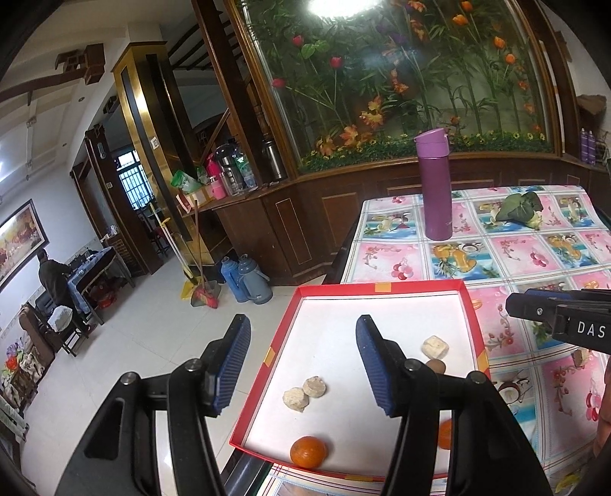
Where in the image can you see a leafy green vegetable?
(521, 208)

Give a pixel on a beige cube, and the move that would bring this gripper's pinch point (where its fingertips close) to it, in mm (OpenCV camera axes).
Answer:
(434, 346), offset (145, 63, 87)

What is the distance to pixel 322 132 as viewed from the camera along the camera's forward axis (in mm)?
1251

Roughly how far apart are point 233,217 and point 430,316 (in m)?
1.466

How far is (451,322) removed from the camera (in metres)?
0.257

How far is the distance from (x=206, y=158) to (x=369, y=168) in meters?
1.347

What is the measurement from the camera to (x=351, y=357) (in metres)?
0.265

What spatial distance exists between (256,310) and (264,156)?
42.27 inches

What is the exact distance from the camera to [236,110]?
4.081 feet

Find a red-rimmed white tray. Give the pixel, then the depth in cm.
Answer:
(474, 324), 22.2 cm

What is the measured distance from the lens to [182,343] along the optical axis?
60.37 inches

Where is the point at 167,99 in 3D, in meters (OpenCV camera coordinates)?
(-1.190, -1.389, 1.459)

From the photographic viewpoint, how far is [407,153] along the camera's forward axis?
44.05 inches

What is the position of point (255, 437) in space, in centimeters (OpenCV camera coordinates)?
(-5.3, 19.8, 20.1)

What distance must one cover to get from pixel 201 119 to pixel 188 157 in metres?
3.621

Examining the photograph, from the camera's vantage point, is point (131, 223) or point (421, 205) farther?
point (131, 223)

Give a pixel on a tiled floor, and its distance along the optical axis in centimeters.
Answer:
(114, 343), 175.8 centimeters

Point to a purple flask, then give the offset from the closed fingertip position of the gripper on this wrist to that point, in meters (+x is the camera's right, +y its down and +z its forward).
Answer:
[435,187], offset (0.243, -0.164, 0.237)

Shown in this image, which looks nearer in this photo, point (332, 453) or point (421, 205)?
point (332, 453)

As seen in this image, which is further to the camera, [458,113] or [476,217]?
[458,113]

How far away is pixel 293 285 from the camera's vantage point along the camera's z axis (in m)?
1.719

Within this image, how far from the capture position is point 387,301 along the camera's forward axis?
325 mm
